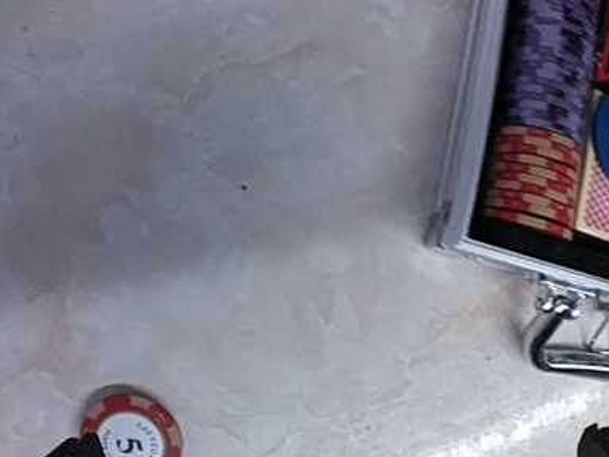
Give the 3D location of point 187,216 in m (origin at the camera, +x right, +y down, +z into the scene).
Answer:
(-0.045, -0.004, 0.215)

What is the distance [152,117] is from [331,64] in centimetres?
7.6

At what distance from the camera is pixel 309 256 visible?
0.728ft

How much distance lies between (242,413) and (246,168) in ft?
0.316

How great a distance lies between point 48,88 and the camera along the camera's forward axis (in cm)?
20.9

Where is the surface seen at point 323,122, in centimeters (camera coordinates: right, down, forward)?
(0.8, -4.3, 22.6)

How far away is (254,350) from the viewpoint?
0.710ft

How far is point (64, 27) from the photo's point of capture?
21.1 centimetres

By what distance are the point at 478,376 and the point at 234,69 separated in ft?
0.541

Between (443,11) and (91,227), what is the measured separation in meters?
0.177

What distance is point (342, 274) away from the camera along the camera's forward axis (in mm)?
223

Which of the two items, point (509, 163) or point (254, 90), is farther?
point (254, 90)

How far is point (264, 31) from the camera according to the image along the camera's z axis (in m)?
0.224

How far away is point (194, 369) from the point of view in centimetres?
21.2

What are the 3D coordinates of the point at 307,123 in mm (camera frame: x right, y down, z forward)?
(1, -42, 225)

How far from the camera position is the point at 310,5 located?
22.8 cm

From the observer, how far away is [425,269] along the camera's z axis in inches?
9.02

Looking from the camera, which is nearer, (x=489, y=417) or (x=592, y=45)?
(x=592, y=45)

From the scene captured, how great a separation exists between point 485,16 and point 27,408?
248mm

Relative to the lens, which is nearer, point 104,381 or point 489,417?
point 104,381

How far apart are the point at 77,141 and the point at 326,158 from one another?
3.95 inches
